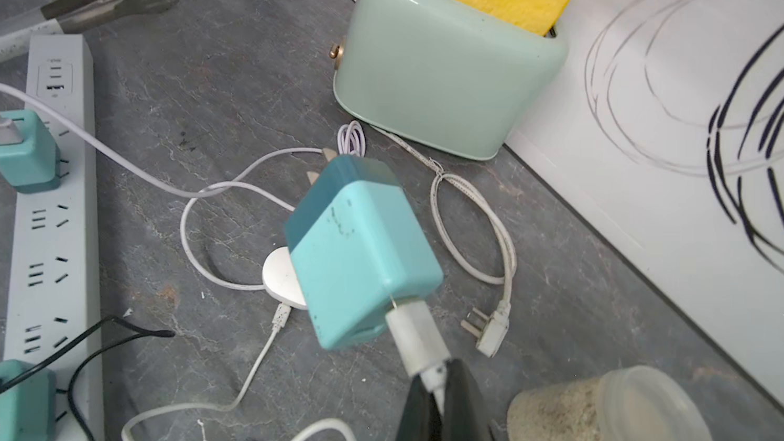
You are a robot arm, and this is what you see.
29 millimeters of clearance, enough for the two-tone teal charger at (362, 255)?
no
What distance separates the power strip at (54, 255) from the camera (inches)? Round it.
Roughly 9 inches from the viewpoint.
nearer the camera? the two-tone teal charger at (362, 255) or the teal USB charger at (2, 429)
The two-tone teal charger, by the look of it.
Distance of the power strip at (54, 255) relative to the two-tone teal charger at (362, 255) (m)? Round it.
My estimate is 0.25 meters.
